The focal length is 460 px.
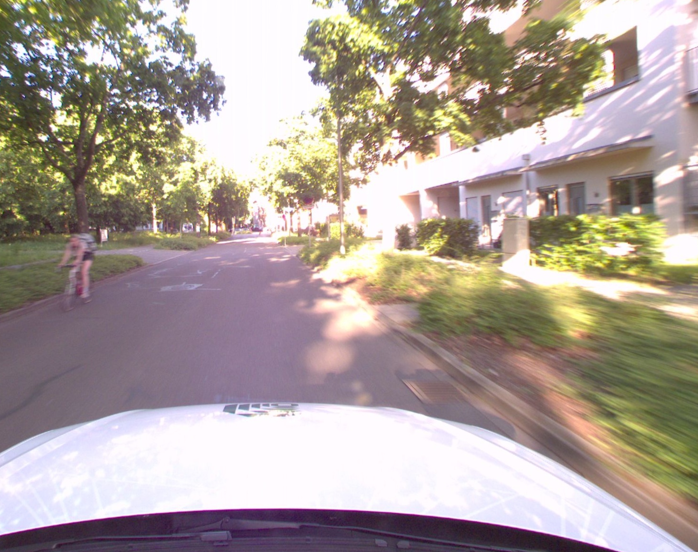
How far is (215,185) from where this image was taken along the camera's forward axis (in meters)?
47.6

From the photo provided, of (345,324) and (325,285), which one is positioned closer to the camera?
(345,324)

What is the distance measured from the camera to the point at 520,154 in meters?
21.1

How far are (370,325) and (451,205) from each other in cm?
2739

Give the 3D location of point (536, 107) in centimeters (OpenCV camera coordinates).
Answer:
(513, -479, 1404)

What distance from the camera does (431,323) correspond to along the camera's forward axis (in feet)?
22.5

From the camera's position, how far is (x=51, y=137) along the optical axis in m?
14.5

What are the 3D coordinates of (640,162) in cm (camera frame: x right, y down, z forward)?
(823, -337, 1523)

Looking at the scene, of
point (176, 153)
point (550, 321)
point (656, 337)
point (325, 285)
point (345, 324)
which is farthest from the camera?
point (176, 153)

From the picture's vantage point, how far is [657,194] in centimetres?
1473

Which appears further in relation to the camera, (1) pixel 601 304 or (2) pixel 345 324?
(2) pixel 345 324

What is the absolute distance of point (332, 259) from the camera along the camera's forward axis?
14551 mm

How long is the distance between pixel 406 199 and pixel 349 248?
80.6 ft

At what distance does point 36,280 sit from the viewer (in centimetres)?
1038

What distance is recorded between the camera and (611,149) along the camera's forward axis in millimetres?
15262

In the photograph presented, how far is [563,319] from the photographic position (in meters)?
5.92

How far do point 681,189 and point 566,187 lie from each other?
4.58m

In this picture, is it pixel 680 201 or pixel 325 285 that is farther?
pixel 680 201

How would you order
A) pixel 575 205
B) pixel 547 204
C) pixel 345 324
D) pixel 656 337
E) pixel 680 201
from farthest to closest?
pixel 547 204, pixel 575 205, pixel 680 201, pixel 345 324, pixel 656 337

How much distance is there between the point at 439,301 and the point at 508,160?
17.0m

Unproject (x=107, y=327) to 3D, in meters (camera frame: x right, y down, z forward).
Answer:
(-3.96, 0.86, 7.03)

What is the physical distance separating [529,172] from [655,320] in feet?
54.0

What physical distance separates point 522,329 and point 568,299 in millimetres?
1314
